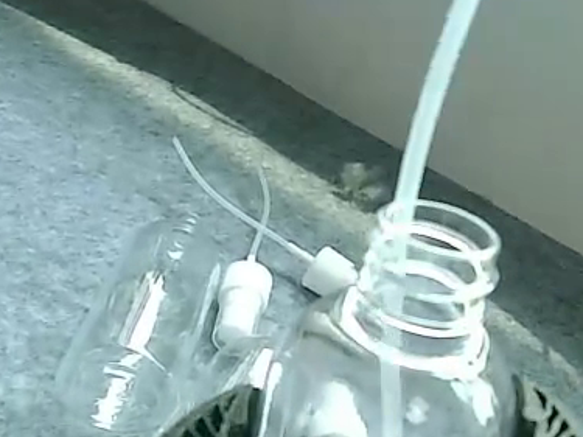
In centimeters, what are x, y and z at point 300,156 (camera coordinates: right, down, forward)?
(0.6, -4.1, 46.8)

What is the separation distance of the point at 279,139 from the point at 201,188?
9.6cm

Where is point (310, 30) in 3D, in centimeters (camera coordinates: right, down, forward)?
(1.5, -14.2, 54.3)

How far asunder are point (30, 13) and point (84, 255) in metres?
0.292

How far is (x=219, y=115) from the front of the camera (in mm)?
487

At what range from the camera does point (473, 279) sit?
115mm

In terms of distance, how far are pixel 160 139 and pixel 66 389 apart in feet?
0.683

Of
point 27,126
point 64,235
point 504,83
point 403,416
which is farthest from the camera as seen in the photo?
point 504,83

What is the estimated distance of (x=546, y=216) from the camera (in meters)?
0.462

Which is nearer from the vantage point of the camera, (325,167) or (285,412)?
(285,412)

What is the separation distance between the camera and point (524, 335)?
14.13 inches

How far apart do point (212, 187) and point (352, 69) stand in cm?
17.8

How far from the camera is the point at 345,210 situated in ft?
1.386

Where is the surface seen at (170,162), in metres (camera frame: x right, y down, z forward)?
(-0.070, -0.032, 0.419)

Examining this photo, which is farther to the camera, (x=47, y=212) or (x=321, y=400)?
(x=47, y=212)

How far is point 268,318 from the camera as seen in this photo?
32.2cm

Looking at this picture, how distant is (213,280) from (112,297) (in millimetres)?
48

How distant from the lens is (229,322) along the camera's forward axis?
29.2 cm

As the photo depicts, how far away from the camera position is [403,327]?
11.7 cm

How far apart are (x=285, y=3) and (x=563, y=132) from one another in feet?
0.771

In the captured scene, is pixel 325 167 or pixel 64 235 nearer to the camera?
pixel 64 235

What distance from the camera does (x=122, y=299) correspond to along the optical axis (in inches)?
12.18

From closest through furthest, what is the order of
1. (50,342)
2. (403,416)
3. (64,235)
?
(403,416) → (50,342) → (64,235)
